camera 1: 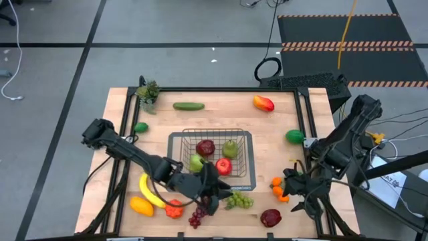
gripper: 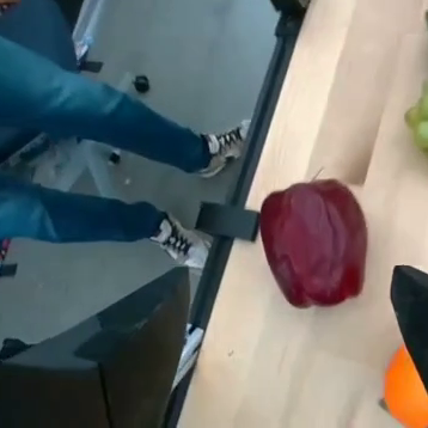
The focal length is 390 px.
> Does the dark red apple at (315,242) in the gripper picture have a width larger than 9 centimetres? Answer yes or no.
no
